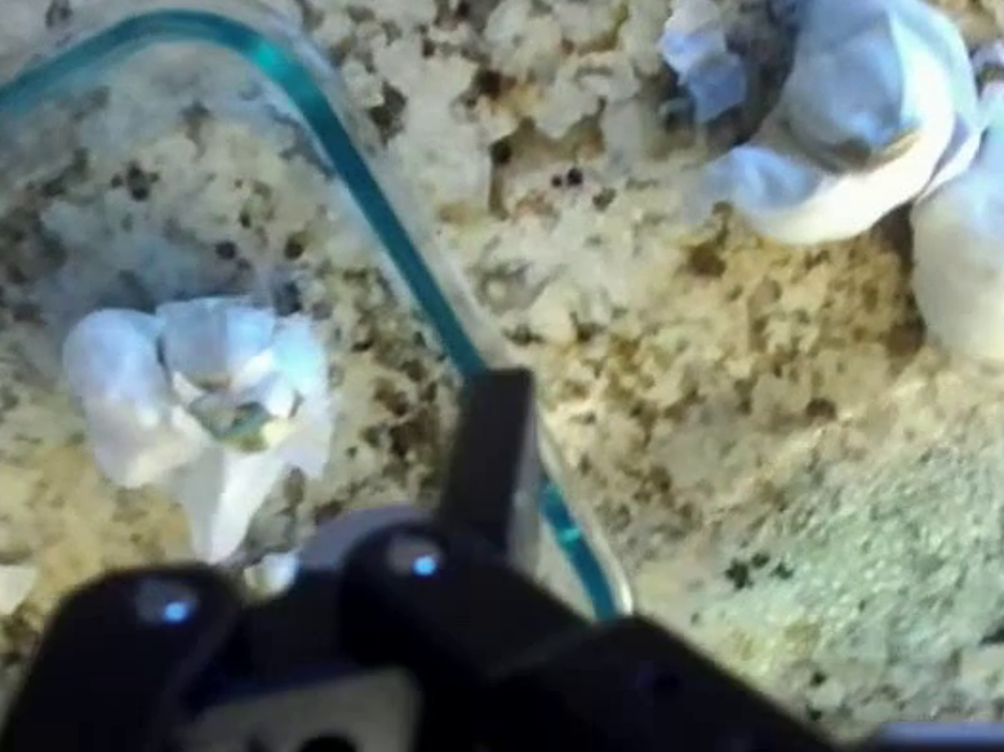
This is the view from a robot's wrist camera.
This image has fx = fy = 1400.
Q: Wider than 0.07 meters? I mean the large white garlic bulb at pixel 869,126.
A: Nope
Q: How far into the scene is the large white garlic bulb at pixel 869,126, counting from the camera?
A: Somewhere near 27.7 centimeters.
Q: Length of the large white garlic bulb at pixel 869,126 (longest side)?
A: Estimated 5.6 centimeters.
